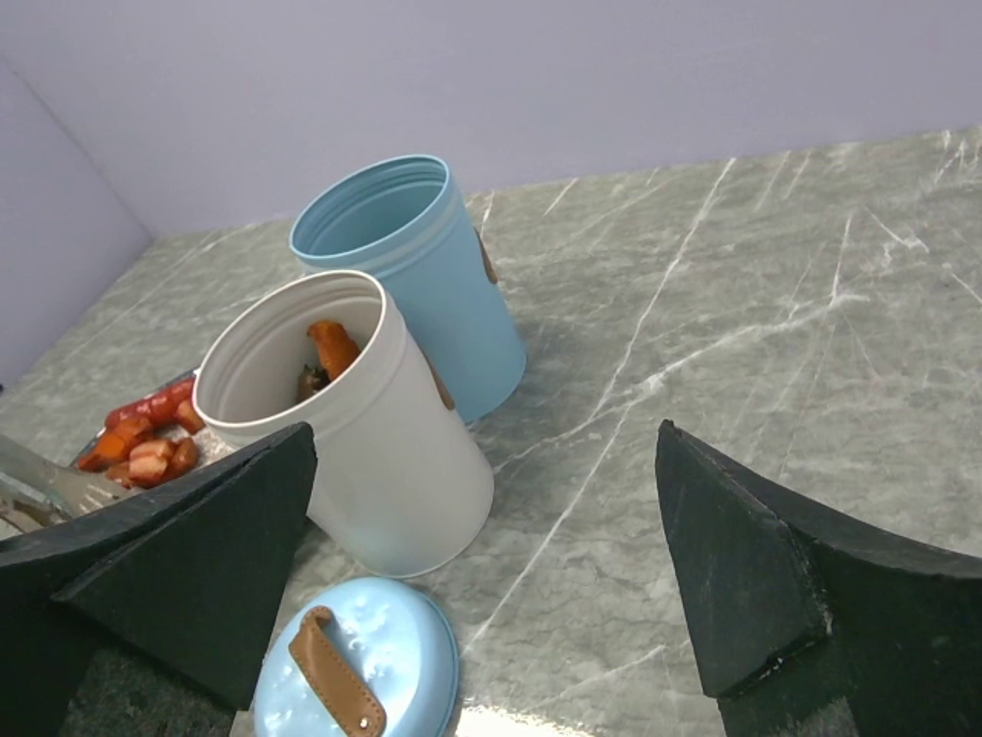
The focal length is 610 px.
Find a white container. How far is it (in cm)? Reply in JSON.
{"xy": [404, 484], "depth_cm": 31.1}
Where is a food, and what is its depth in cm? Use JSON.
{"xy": [158, 407], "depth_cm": 50.8}
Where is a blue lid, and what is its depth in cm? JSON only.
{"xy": [390, 633], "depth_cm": 31.0}
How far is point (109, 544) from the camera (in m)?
0.076
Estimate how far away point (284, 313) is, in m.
0.339
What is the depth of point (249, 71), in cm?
64.0
